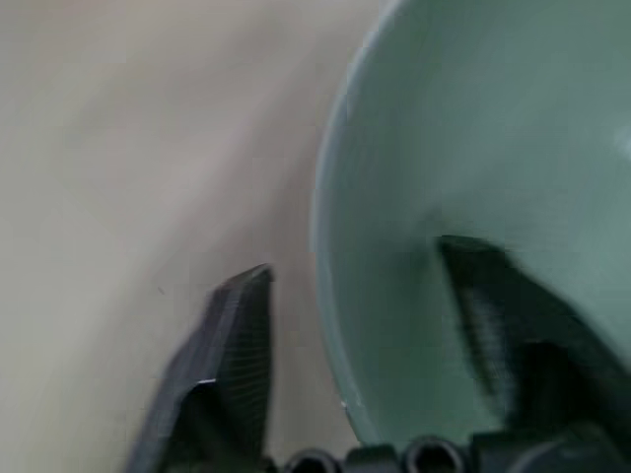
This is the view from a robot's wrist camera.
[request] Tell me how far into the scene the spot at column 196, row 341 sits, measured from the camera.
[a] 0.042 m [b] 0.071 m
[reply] b
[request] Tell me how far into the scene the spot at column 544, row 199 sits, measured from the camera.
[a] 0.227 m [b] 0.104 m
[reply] b
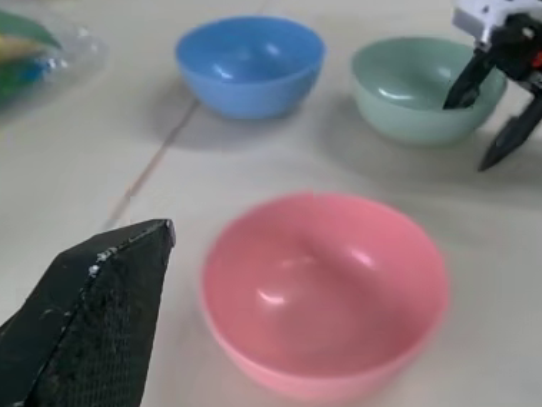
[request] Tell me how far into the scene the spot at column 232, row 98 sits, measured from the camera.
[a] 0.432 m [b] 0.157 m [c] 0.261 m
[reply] a
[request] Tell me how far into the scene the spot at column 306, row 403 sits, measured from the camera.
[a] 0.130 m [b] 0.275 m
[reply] b
